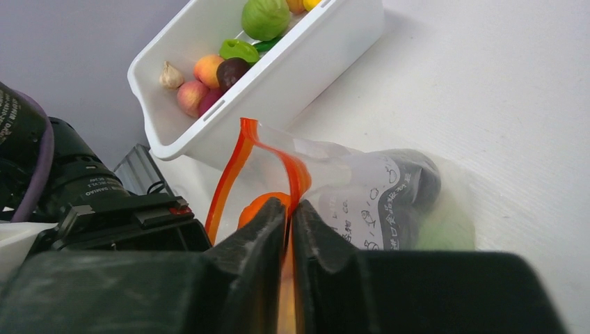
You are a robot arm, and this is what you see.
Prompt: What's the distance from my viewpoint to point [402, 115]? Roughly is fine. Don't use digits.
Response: seventeen inches

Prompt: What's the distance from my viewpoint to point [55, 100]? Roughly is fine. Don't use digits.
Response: twenty-four inches

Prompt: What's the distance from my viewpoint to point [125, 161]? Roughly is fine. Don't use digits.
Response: twenty-nine inches

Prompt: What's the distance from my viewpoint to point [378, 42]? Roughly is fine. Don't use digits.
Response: nineteen inches

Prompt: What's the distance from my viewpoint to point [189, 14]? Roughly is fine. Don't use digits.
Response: twenty-two inches

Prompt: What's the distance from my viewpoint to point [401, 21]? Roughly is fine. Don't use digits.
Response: nineteen inches

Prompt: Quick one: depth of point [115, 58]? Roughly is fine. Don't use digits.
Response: twenty-four inches

